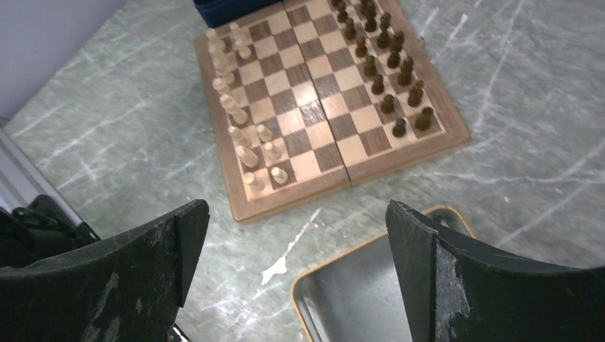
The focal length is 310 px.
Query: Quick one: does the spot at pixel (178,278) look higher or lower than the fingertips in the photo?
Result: lower
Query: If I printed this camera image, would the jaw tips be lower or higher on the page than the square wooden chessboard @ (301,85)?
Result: lower
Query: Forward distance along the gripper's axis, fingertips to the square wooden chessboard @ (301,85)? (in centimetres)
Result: 26 cm
